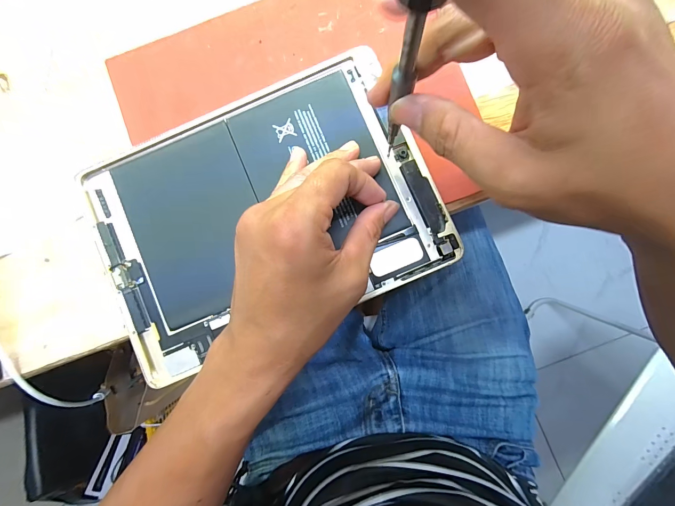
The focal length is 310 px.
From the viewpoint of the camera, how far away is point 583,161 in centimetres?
10.4

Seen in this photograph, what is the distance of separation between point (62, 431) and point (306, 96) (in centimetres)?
95.8

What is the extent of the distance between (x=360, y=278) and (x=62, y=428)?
949mm

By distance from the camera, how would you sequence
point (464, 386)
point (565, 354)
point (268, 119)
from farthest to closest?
point (565, 354) → point (464, 386) → point (268, 119)

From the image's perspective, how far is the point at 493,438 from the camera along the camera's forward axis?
1.105 ft

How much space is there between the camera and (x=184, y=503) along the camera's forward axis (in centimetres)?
16.7

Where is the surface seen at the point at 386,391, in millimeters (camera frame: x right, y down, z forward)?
(57, 161, 356)

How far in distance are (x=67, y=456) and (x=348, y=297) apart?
976 millimetres

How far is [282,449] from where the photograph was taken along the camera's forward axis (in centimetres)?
35.7

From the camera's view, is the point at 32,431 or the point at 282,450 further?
the point at 32,431

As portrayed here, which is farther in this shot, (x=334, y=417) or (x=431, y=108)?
(x=334, y=417)

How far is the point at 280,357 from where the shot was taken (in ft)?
0.512

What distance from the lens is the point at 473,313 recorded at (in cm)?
37.9

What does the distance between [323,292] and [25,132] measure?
304 mm

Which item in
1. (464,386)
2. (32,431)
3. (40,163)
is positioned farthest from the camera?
(32,431)

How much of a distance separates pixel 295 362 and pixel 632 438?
62.6cm

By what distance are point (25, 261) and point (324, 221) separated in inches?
10.13

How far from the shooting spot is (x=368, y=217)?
184 mm

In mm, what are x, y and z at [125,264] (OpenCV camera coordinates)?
(-154, 9, 223)

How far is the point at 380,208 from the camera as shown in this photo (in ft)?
0.620

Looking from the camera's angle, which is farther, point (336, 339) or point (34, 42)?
point (336, 339)

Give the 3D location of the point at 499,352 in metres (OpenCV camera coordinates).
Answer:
(0.190, 0.117, 0.362)

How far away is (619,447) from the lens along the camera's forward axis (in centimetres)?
48.2
